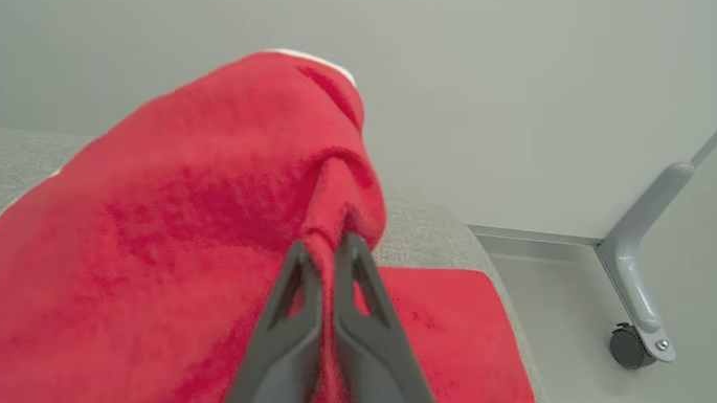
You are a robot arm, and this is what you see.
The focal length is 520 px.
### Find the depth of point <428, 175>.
70.3 cm or so.

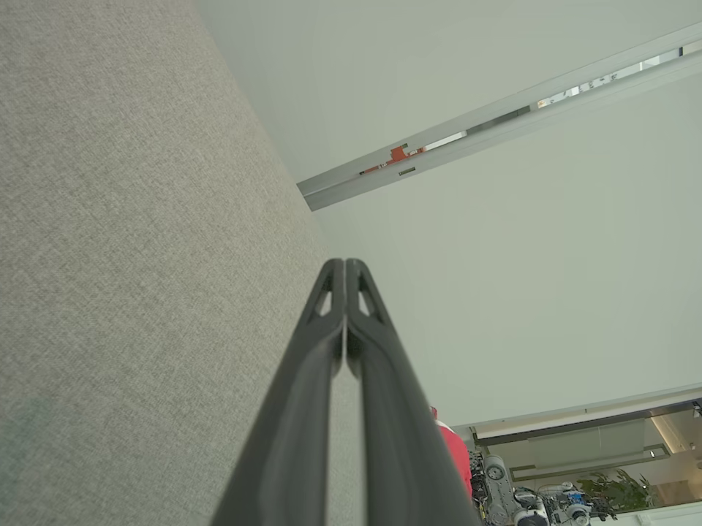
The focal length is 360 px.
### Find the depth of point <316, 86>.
66.6 cm or so.

